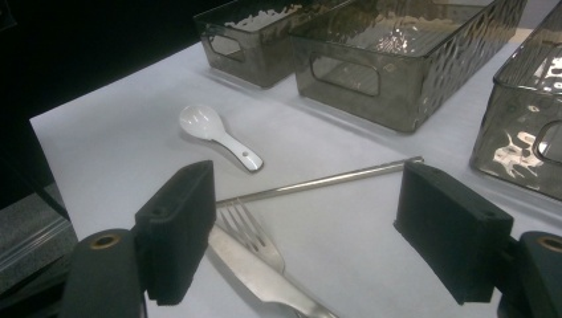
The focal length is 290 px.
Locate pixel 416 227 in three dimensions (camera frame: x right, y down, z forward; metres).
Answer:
(0.042, 0.021, 0.089)

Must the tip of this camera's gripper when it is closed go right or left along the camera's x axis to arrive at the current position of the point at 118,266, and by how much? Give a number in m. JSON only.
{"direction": "left", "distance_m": 0.041}

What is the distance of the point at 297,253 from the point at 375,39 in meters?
0.351

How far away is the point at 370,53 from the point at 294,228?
158mm

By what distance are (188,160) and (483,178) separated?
266 millimetres

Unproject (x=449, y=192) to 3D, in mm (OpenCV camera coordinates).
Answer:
(45, 9, 76)

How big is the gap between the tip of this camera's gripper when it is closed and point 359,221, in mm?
119

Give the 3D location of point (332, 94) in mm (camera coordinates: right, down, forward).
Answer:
(56, -70, 312)

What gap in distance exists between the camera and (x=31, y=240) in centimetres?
120.5

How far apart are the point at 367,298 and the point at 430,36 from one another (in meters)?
0.383

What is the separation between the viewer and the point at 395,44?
407 millimetres

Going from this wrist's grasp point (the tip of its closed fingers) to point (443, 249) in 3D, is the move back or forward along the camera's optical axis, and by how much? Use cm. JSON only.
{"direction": "back", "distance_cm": 3.5}

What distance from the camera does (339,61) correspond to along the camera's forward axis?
27.5 cm

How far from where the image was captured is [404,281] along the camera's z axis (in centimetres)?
17.7

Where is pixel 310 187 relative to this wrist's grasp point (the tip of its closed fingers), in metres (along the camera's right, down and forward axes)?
(0.017, 0.018, 0.134)

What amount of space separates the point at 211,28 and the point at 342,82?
214mm

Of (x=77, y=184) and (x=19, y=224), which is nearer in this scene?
(x=77, y=184)

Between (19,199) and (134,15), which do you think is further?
(19,199)

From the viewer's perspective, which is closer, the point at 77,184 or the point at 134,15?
the point at 77,184

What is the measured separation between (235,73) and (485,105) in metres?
0.309

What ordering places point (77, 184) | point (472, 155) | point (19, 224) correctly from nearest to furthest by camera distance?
point (472, 155)
point (77, 184)
point (19, 224)

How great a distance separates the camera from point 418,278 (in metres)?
0.177

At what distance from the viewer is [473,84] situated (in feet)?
1.010

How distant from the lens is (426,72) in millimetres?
230

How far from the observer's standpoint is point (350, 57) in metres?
0.262

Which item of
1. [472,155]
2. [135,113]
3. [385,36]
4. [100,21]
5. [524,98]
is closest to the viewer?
[524,98]

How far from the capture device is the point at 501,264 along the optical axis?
0.216ft
